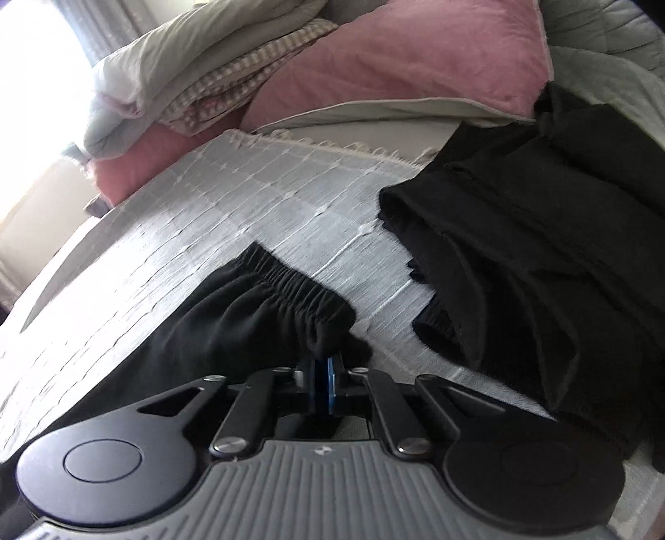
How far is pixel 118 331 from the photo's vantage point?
35.4 centimetres

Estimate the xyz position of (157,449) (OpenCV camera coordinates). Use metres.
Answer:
(-0.034, 0.034, 0.051)

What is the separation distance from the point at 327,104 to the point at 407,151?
214 millimetres

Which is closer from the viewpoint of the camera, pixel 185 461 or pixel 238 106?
pixel 185 461

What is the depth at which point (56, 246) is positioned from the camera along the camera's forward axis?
169.7 cm

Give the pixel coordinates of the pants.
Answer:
[249,324]

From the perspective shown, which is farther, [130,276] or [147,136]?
[147,136]

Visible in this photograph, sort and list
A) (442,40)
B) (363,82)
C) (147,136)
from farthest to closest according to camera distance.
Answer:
(147,136), (363,82), (442,40)

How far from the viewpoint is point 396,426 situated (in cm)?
6.3

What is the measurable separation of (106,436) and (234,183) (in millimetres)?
496

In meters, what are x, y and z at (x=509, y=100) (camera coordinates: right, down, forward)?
(0.225, -0.223, 0.273)

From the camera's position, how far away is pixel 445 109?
342 mm

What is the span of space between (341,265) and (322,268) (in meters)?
0.018

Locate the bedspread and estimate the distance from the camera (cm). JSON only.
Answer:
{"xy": [249, 199], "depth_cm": 43.1}

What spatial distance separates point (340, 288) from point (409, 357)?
0.087m

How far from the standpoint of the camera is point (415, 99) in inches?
14.43

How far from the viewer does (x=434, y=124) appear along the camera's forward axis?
385 millimetres

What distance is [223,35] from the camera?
1.578 ft

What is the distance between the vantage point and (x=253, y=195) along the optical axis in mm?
432
